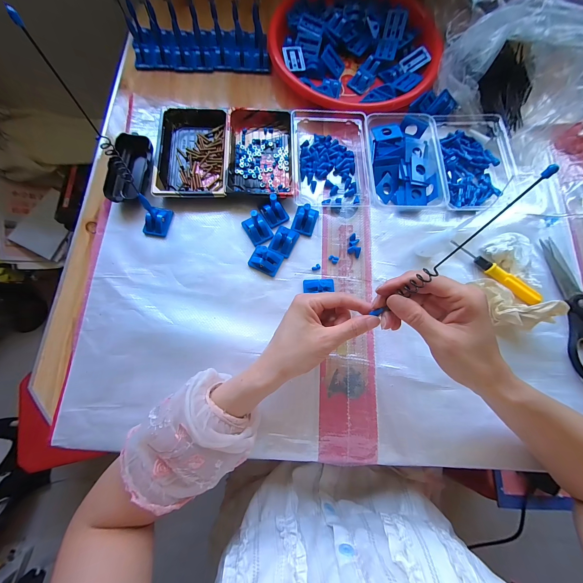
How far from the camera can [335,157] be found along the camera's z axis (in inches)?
16.21

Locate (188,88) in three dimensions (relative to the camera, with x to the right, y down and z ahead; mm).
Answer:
(-192, -375, 459)

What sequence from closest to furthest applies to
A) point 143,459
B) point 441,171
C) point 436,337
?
point 436,337 < point 143,459 < point 441,171

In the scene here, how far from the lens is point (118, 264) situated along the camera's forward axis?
36.2cm

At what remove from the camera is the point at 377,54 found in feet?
1.490

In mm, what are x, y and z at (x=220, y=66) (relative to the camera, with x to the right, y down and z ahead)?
(-131, -417, 460)

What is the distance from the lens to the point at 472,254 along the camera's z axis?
0.374 m

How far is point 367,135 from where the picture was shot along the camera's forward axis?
0.392m

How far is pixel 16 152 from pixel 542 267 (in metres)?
1.404

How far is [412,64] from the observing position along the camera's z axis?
1.503ft

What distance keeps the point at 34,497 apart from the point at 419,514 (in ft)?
4.532

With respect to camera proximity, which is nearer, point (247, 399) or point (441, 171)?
point (247, 399)

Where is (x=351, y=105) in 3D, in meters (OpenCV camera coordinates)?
(0.099, -0.308, 0.412)

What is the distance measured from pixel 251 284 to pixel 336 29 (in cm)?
49.2

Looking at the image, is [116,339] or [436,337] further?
[116,339]

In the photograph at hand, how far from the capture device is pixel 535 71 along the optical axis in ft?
1.383

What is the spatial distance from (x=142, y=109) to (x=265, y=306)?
407 mm

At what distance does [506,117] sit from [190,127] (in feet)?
1.783

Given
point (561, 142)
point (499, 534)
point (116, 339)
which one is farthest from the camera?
point (499, 534)

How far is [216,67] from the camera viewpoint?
459 mm

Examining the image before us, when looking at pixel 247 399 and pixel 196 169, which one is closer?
pixel 247 399

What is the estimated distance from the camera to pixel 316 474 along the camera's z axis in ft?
1.260

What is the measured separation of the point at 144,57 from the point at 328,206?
0.438 metres
